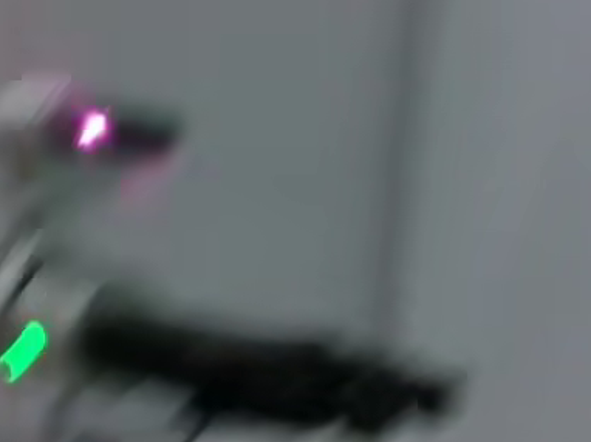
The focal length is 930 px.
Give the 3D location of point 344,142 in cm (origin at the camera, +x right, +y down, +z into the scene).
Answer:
(4.6, -7.4, 89.5)

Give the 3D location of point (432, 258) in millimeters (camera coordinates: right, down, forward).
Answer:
(131, 37, 913)

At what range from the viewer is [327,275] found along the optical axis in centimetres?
91.4

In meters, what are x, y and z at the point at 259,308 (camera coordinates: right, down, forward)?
(-0.034, 0.083, 0.889)

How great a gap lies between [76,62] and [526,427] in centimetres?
48.5

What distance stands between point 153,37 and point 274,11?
113mm

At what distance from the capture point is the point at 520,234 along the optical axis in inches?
31.55

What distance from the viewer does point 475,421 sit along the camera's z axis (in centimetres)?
85.5

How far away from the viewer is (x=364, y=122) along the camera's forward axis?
0.901 meters

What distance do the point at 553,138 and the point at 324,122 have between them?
0.212m

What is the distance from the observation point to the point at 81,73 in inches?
30.88

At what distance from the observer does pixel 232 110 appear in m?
0.842

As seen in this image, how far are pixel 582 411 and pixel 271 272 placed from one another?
0.990 ft

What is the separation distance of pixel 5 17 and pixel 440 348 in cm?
49.5

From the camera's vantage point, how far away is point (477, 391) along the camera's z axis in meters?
0.861

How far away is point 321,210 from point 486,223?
0.154 metres

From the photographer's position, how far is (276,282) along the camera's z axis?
2.924ft

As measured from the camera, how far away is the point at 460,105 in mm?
882
